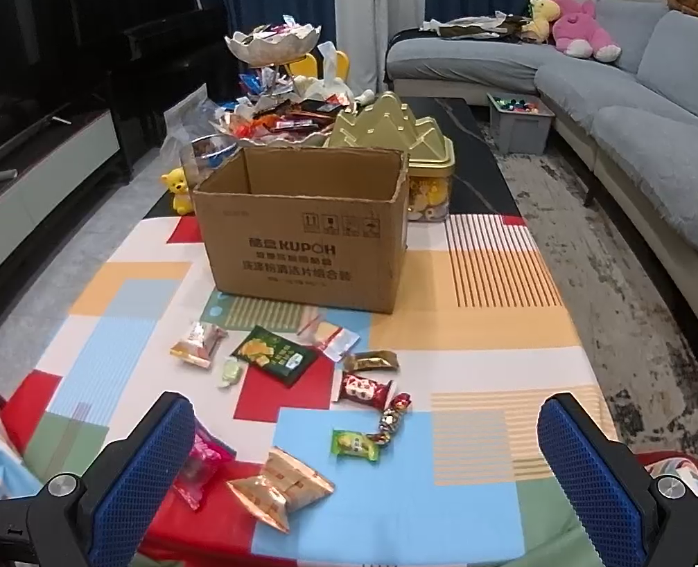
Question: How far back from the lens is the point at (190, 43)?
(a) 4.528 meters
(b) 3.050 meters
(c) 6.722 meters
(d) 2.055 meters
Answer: (d) 2.055 meters

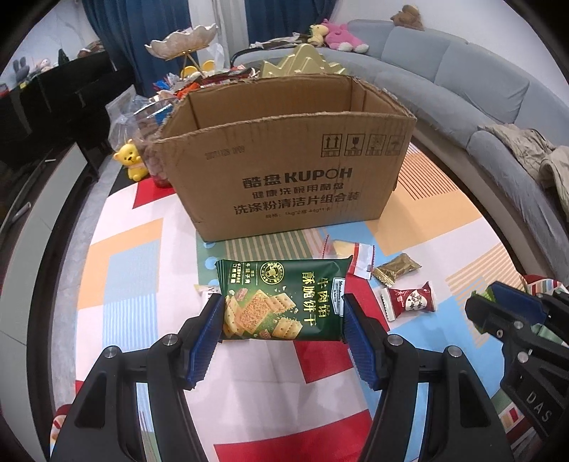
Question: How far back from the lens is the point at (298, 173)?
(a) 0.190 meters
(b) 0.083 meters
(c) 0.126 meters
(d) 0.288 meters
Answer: (a) 0.190 meters

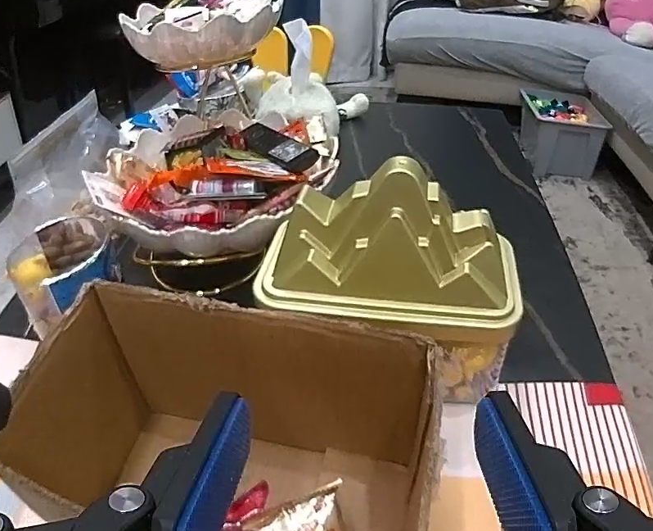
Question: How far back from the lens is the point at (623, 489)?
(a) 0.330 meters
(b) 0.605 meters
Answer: (a) 0.330 meters

